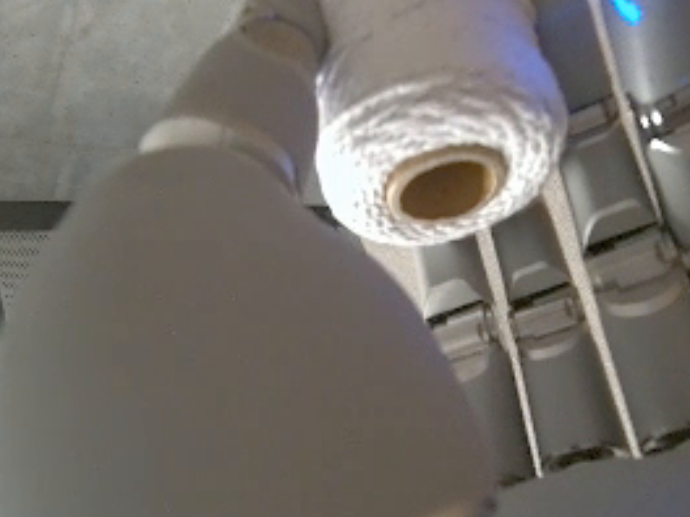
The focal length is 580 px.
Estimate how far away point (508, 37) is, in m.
0.11
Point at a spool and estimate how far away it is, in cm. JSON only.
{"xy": [419, 43], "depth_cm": 10.3}
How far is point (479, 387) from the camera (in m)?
0.13
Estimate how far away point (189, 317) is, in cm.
5.5
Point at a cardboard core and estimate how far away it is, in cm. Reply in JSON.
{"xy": [437, 191], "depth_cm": 12.1}
